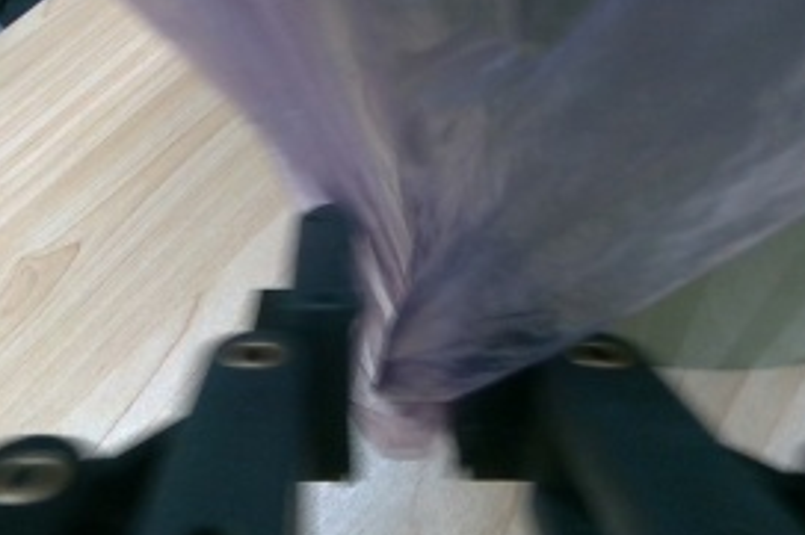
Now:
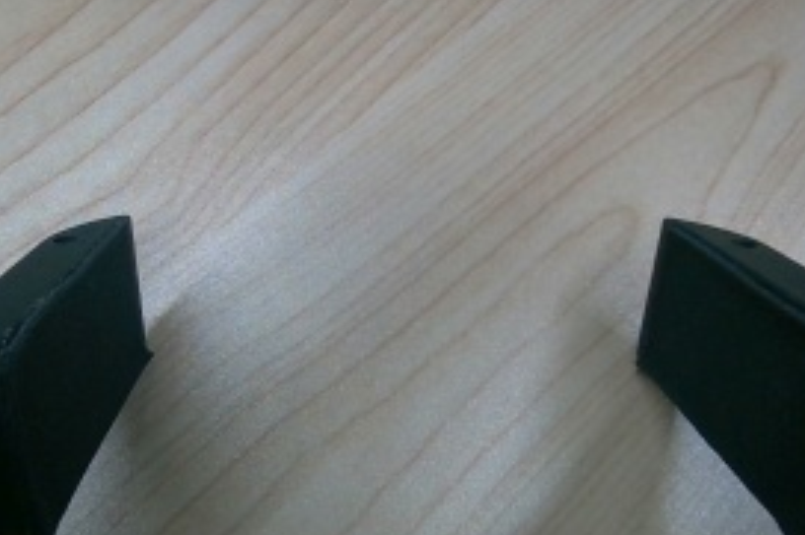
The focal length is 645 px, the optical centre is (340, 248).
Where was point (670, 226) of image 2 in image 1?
on the gripper
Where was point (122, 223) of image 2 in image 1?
on the gripper
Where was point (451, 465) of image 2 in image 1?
out of view
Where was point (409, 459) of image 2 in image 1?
out of view
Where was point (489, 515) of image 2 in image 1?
out of view
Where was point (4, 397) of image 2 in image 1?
on the gripper
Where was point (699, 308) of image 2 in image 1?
on the gripper
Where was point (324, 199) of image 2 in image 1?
out of view
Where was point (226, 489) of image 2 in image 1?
out of view
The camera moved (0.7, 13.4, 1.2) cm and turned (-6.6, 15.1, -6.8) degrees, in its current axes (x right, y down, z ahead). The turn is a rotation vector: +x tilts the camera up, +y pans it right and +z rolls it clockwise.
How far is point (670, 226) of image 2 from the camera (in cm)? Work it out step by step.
Same point in image 1: it moves with the camera, so can't triangulate
Depth by eye ≈ 8.7 cm
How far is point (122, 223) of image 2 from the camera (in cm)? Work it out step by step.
Same point in image 1: it moves with the camera, so can't triangulate
Depth by eye ≈ 8.8 cm
